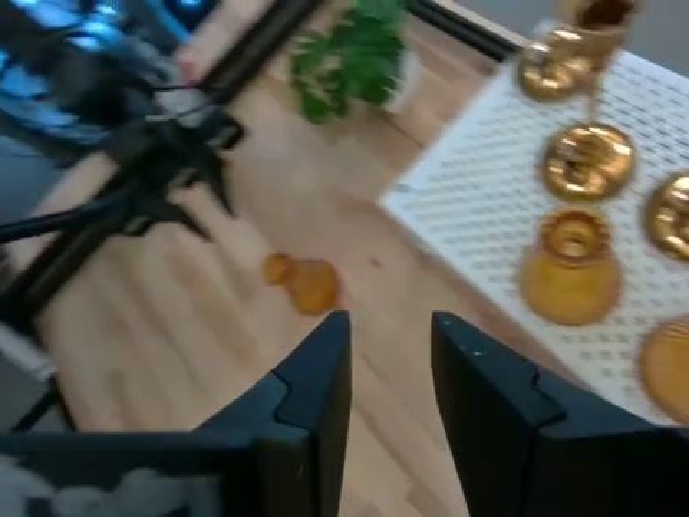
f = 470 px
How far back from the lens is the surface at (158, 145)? Its depth is about 51.2 centimeters.
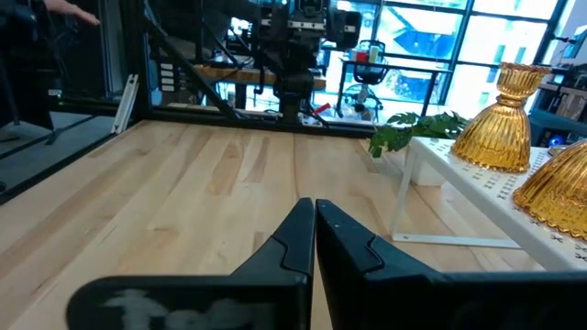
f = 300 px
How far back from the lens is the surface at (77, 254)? Its depth is about 31.1 centimeters.
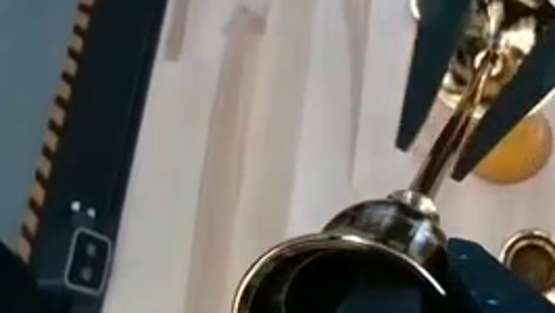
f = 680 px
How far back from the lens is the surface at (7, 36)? Its depth is about 185.8 centimeters.
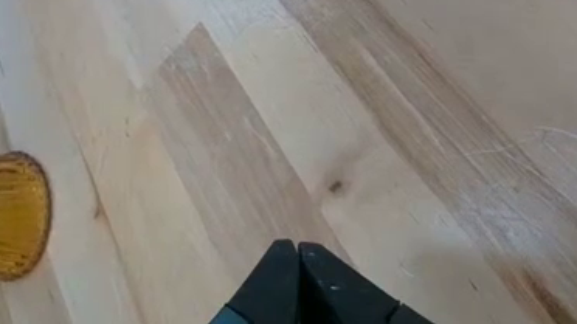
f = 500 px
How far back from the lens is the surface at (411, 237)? Its depth is about 15.2 centimeters.
